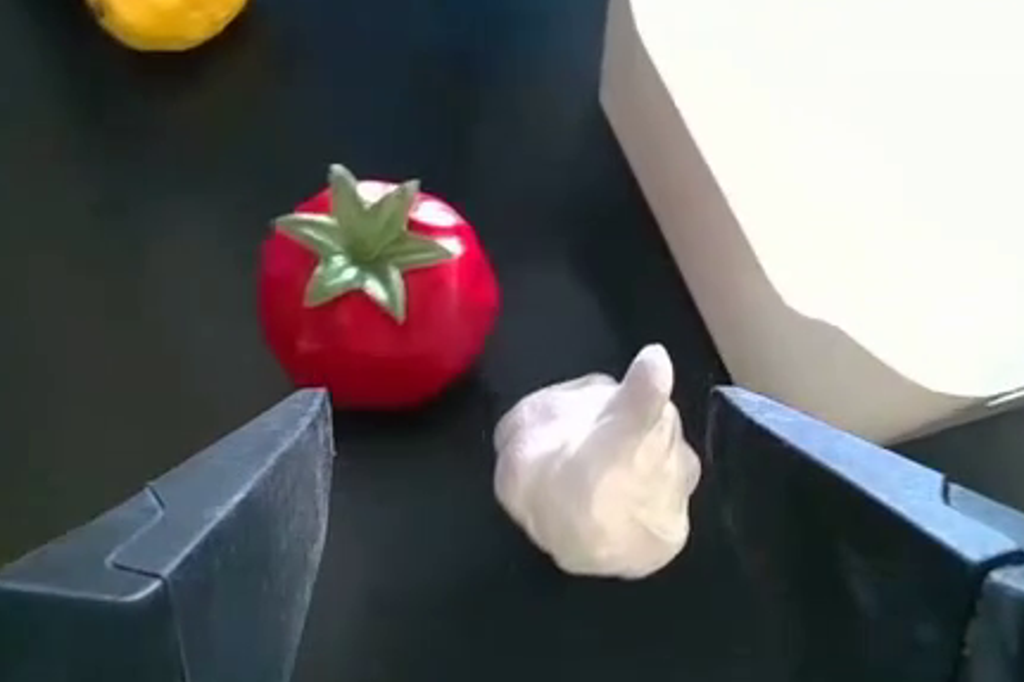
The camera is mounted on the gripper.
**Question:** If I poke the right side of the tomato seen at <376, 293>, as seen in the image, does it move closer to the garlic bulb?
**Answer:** no

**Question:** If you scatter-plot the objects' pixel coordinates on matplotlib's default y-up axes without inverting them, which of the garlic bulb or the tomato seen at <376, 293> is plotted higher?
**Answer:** the garlic bulb

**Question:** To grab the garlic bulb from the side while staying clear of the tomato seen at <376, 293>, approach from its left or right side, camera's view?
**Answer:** right

